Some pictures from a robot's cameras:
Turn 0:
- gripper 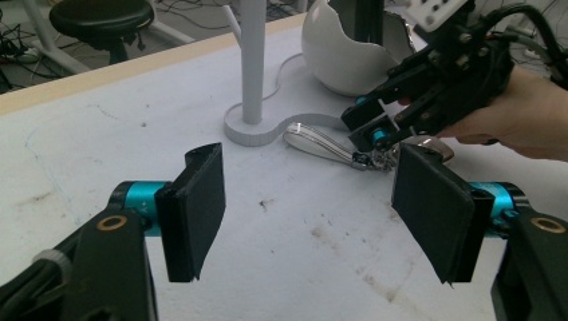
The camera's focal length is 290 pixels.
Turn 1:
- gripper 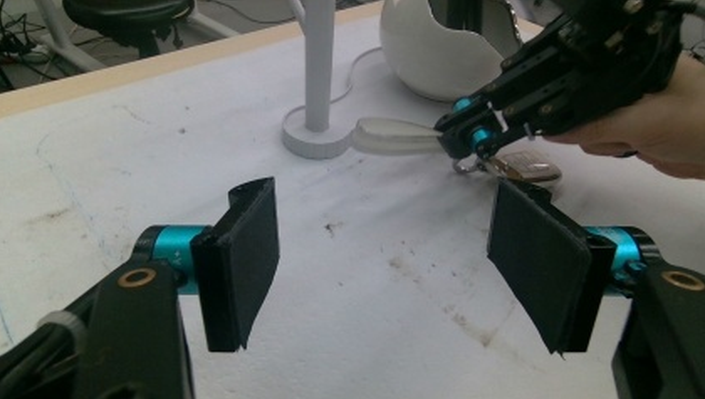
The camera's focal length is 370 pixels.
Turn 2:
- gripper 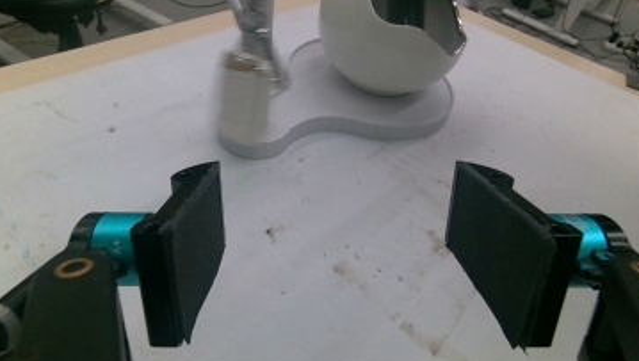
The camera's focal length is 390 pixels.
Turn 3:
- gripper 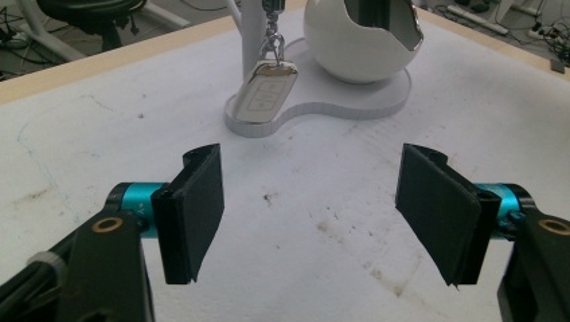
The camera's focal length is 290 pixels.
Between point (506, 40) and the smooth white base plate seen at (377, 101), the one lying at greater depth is point (506, 40).
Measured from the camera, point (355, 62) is 29.9 centimeters away.
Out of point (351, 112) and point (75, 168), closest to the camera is point (75, 168).
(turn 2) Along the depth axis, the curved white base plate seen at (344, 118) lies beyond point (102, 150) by 5.6 centimeters.
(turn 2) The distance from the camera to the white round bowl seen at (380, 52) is 31.1 centimeters.
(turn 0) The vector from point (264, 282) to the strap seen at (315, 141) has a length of 14.4 centimeters.
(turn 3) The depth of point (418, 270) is 21.8 centimeters.
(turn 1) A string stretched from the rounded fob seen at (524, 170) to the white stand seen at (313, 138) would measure 17.6 centimeters.
